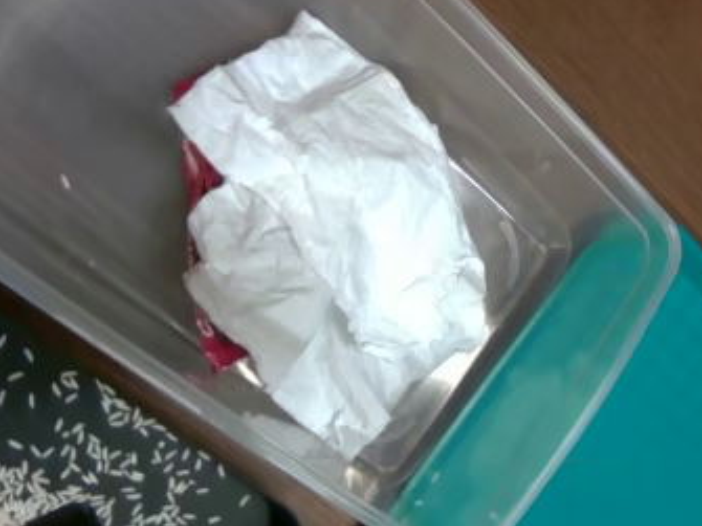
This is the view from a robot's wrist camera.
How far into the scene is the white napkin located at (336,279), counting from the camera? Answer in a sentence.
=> From the lens, the white napkin located at (336,279) is about 12.0in away.
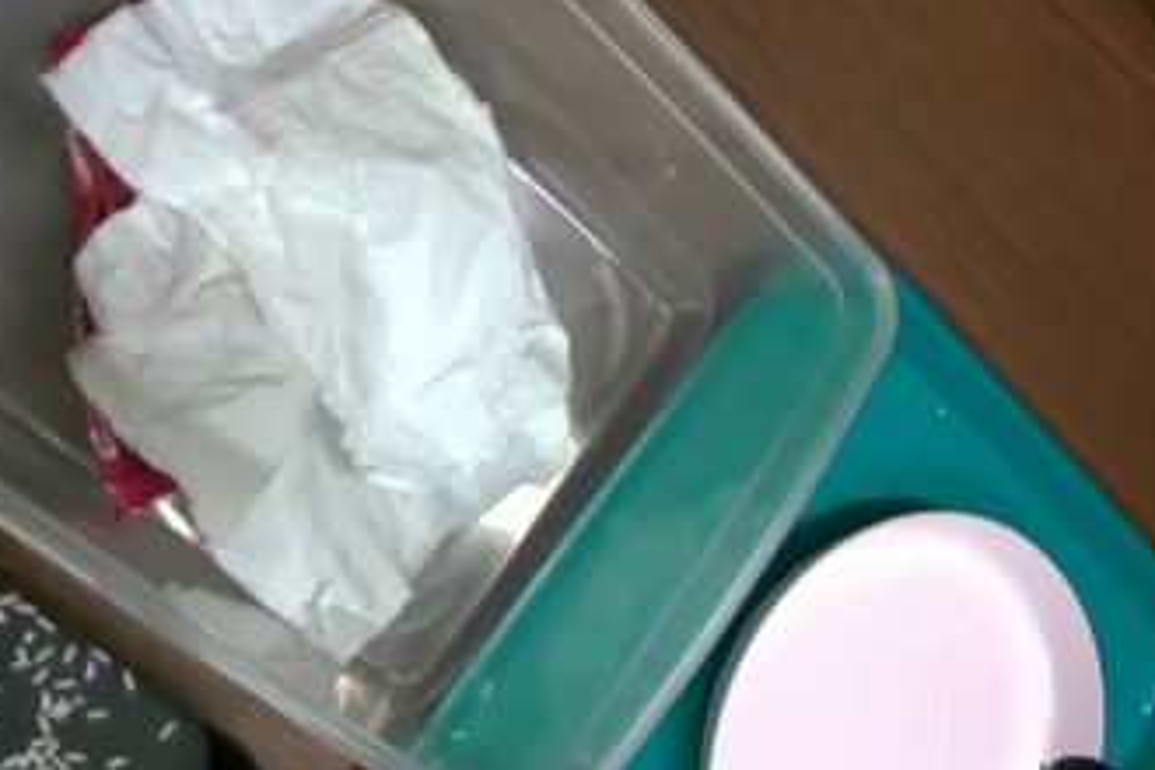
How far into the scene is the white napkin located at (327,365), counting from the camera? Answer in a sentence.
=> From the lens, the white napkin located at (327,365) is about 12.0in away.
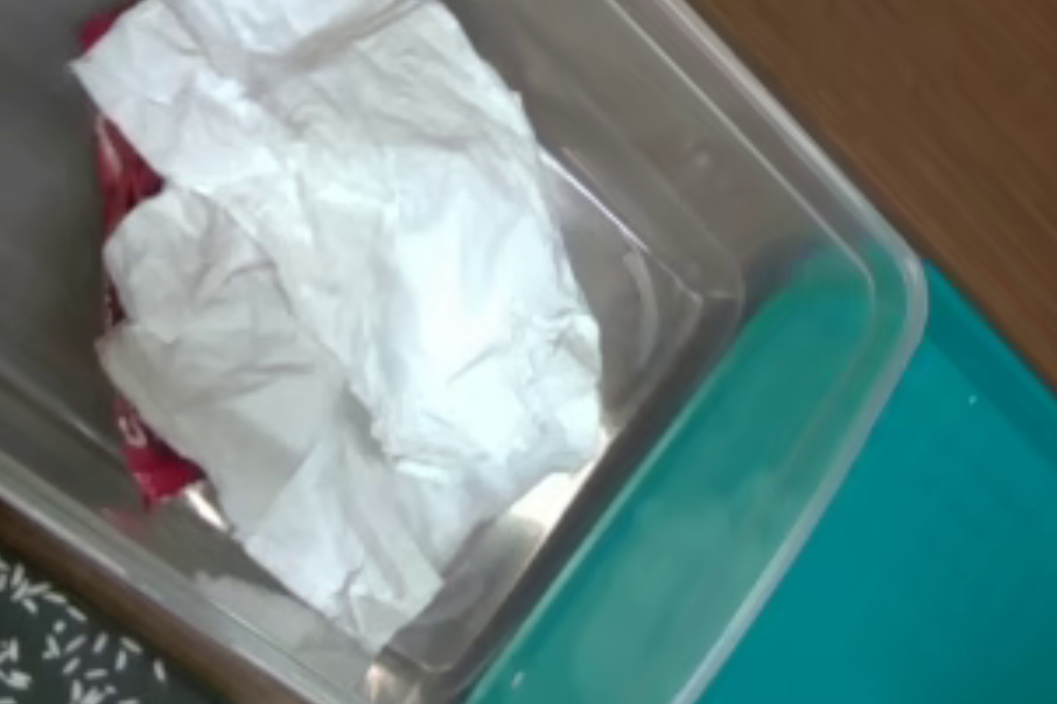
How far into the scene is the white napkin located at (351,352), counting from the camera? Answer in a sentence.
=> From the lens, the white napkin located at (351,352) is about 12.0in away.
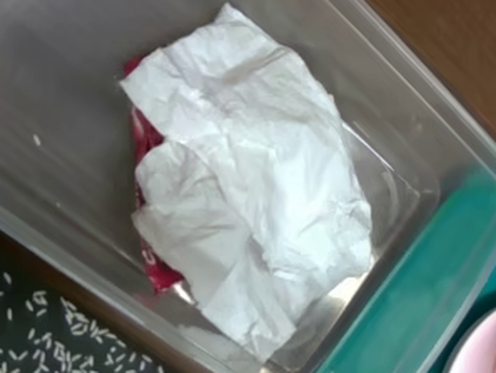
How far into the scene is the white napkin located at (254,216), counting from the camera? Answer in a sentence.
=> From the lens, the white napkin located at (254,216) is about 12.0in away.
